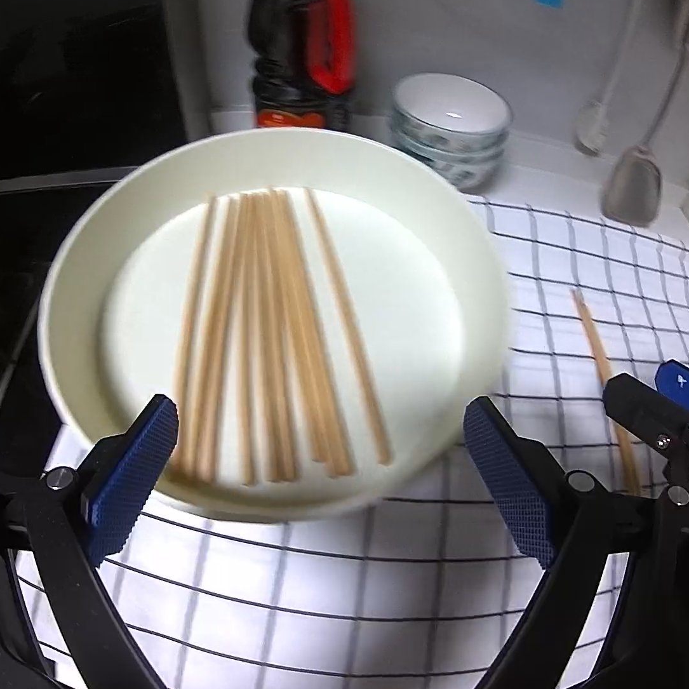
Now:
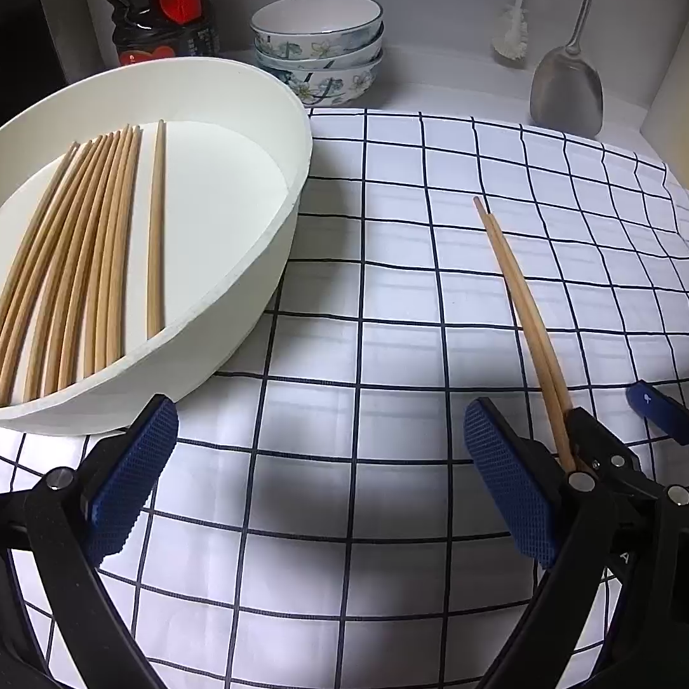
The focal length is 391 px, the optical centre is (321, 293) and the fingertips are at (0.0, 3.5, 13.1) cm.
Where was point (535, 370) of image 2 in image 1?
[615, 430]
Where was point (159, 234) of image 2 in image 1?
[346, 305]
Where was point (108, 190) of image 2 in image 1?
[278, 250]
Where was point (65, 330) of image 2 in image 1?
[272, 384]
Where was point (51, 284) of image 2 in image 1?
[243, 335]
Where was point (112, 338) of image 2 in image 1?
[326, 400]
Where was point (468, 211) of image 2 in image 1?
[569, 301]
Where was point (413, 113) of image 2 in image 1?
[524, 206]
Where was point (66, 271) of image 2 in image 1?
[257, 324]
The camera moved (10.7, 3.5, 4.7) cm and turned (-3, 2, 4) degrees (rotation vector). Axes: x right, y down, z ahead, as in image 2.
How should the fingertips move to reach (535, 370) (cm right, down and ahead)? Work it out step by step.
In image 1: (615, 430)
Lens distortion: too large to triangulate
Depth by eye ≈ 19.6 cm
Right of the camera ≈ 12.2 cm
Down from the camera ≈ 4.4 cm
Offset = (right, down, depth) - fingertips = (12.2, 4.4, 19.6) - (0.0, 3.5, 13.1) = (12.2, 0.9, 6.5) cm
Would closing now pinch that exact spot? no
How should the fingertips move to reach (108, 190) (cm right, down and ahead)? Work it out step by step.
In image 1: (278, 250)
Lens distortion: too large to triangulate
Depth by eye ≈ 24.0 cm
Right of the camera ≈ -15.1 cm
Down from the camera ≈ -7.3 cm
Offset = (right, down, depth) - fingertips = (-15.1, -7.3, 24.0) - (0.0, 3.5, 13.1) = (-15.1, -10.8, 10.9) cm
Would closing now pinch that exact spot? no
